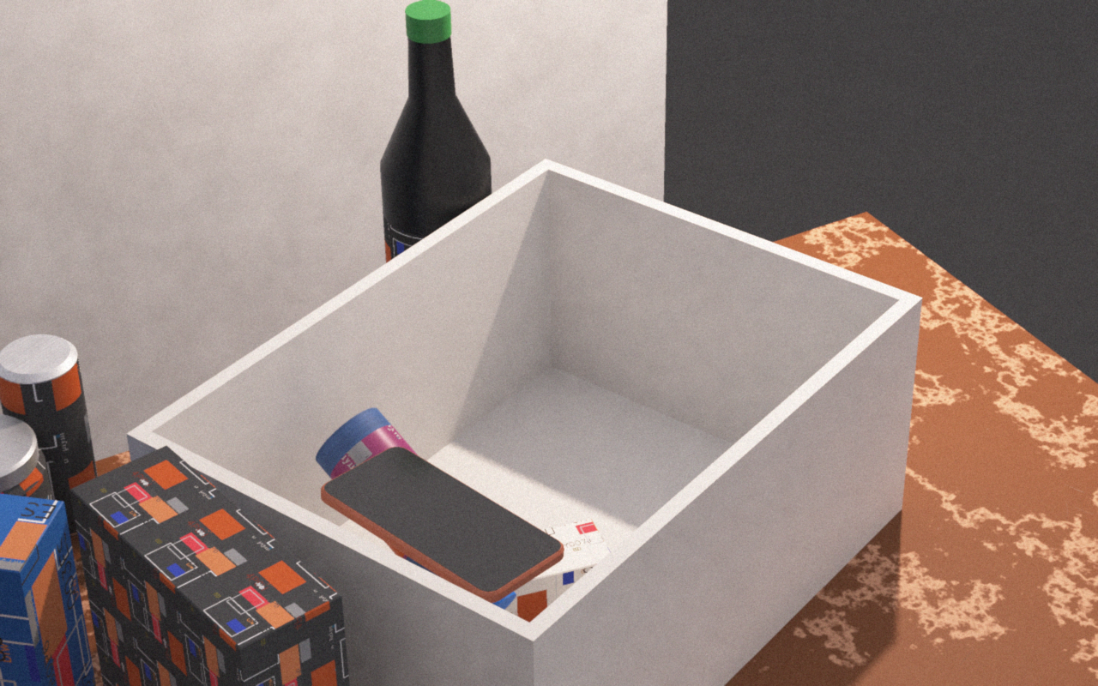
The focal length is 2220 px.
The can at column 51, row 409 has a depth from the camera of 4.7 ft.
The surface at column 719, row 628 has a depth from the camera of 4.3 ft.
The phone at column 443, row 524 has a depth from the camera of 4.2 ft.
